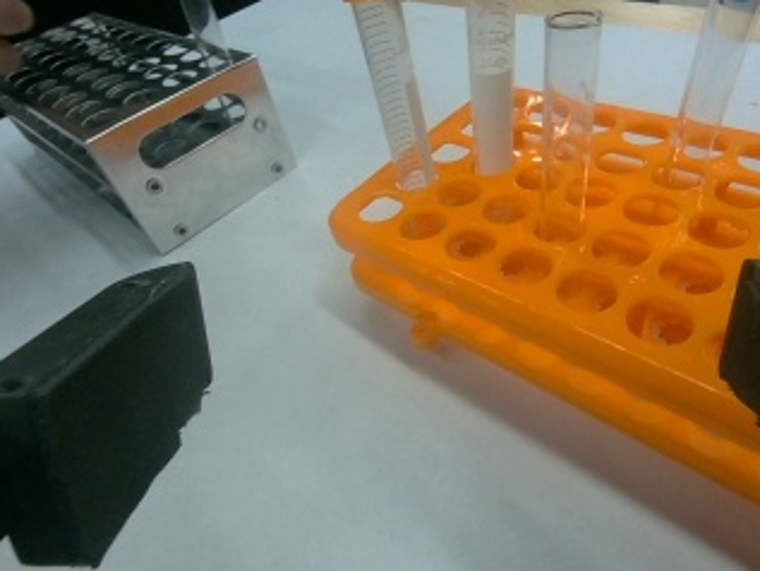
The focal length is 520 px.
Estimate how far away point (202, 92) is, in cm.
27.7
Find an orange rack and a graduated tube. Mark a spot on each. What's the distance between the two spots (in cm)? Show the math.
Orange rack: pixel (590, 303), depth ≈ 16.1 cm
Graduated tube: pixel (499, 49), depth ≈ 17.6 cm
Offset in the image plane ≈ 8.9 cm
Depth offset = 17.6 − 16.1 = 1.5 cm
Straight-line distance = √(offset in the image plane² + depth offset²) = √(8.9² + 1.5²) = 9.0 cm
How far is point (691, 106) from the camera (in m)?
0.176
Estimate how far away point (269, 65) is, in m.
0.474
